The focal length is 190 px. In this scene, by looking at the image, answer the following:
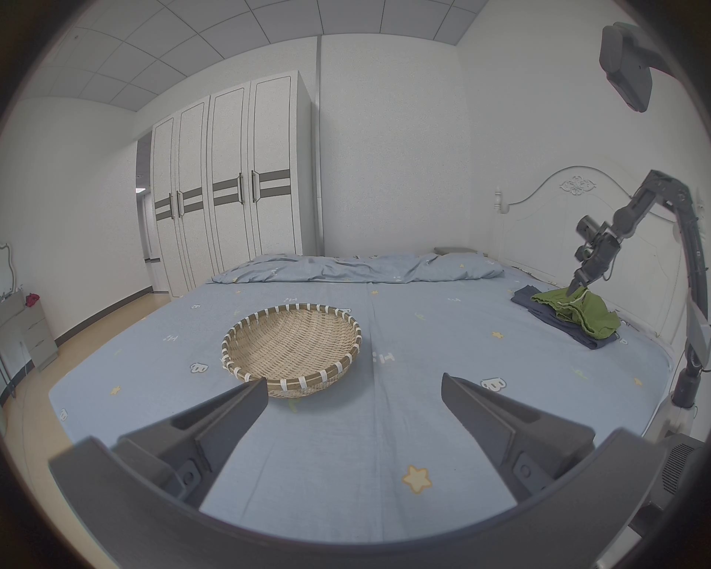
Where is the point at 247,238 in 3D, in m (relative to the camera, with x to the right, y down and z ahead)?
(-0.844, -0.362, 1.364)

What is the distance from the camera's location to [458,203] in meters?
1.76

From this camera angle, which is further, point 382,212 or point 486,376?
point 382,212

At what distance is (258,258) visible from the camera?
1.24 m

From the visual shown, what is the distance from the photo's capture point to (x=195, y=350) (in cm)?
39.4

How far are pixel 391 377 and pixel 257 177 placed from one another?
1528 millimetres

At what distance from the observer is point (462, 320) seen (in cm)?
53.1

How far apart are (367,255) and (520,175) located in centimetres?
147.1

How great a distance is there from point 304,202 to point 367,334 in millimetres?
1317

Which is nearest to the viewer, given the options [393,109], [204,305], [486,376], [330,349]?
[486,376]

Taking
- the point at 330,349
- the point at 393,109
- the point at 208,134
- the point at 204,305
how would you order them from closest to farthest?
the point at 330,349
the point at 204,305
the point at 208,134
the point at 393,109

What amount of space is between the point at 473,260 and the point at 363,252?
1.13 metres

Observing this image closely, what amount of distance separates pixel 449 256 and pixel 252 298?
105.6 cm

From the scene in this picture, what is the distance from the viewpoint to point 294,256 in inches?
47.73

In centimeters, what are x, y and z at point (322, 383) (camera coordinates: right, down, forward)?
(-4.9, 14.6, 26.3)

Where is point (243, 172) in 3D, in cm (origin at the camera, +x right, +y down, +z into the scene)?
(-84.3, -84.9, 119.6)

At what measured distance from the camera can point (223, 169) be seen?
1176mm

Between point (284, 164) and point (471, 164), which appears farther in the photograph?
point (471, 164)

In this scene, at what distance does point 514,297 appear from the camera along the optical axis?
634mm

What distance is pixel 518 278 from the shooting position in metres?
0.88

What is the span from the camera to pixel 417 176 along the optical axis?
1686mm

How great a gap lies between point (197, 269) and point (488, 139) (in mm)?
2847
